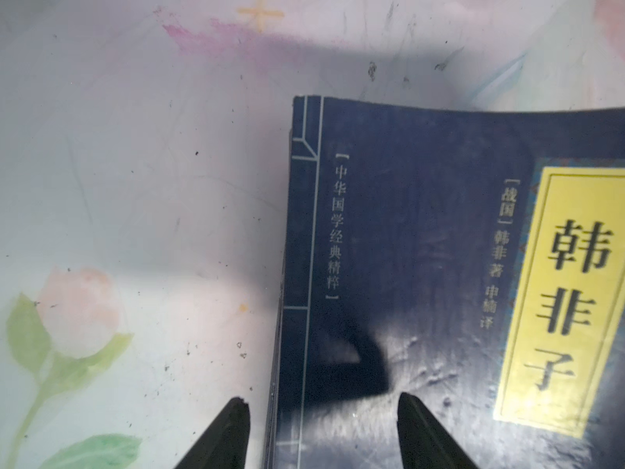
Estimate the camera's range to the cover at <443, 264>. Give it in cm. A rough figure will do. 10cm
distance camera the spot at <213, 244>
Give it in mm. 147mm
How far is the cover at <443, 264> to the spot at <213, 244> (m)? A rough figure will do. 0.12m
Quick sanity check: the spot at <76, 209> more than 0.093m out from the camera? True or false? true
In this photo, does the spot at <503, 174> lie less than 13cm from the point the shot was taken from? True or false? true
